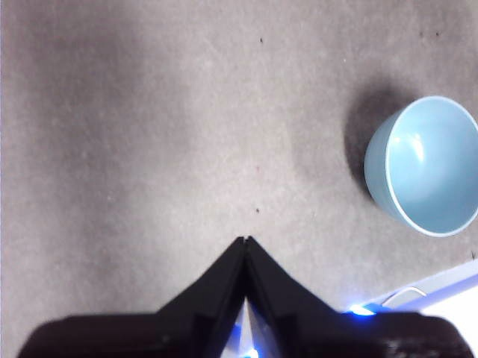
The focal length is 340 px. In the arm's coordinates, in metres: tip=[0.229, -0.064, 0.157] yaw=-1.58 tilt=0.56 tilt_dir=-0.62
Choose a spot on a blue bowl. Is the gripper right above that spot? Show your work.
Blue bowl: at (420, 164)
Going straight down, the gripper lands at: (181, 234)
Error right in the picture ≈ 0.244 m
Error up in the picture ≈ 0.064 m
Picture right, in the arm's axes = (cos(yaw), sin(yaw)) = (cos(-1.58), sin(-1.58)) = (-0.009, -1.000)
Picture up, in the arm's axes = (-sin(yaw), cos(yaw)) = (1.000, -0.009)
Move = error right * picture right + error up * picture up = 0.244 * (-0.009, -1.000) + 0.064 * (1.000, -0.009) = (0.062, -0.245) m
Goal = tip + move = (0.229, -0.064) + (0.062, -0.245) = (0.291, -0.309) m
Distance to move = sqrt(0.062^2 + (-0.245)^2) = 0.253 m
Lined up (within 0.02 m)? 0.253 >= 0.02, so no
